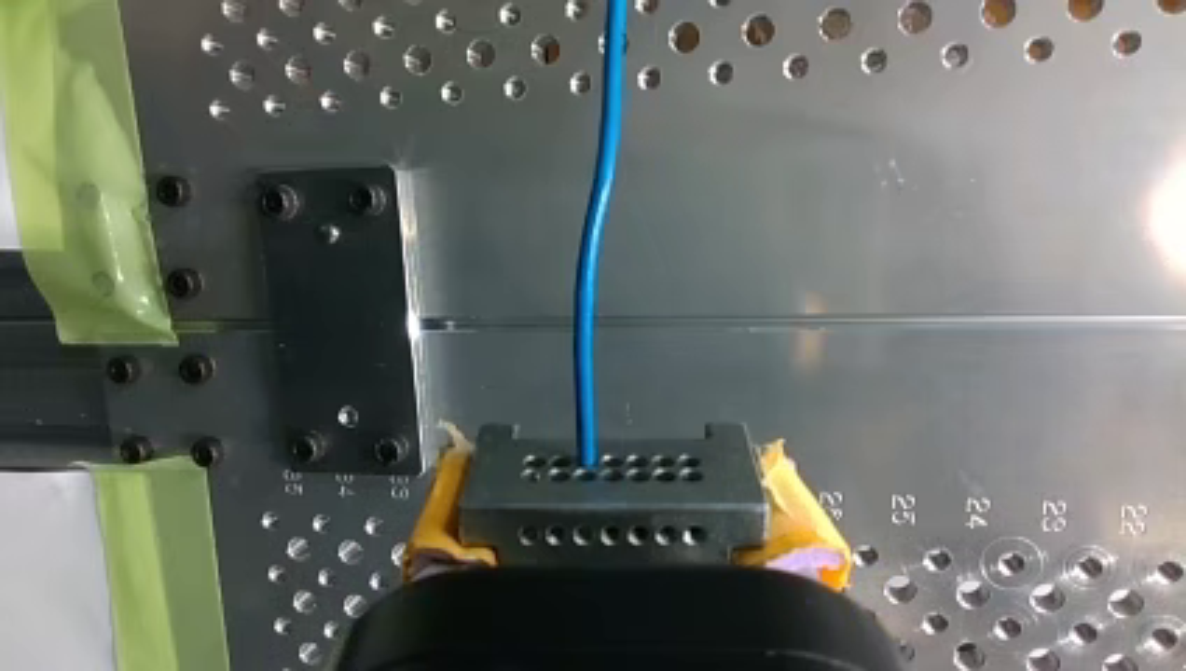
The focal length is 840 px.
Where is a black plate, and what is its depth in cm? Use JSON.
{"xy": [337, 322], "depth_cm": 27.2}
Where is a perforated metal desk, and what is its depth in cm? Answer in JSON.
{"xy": [907, 211], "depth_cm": 22.9}
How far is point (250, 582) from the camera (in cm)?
30.5
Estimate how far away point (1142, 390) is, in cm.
22.5
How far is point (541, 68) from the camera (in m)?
0.24
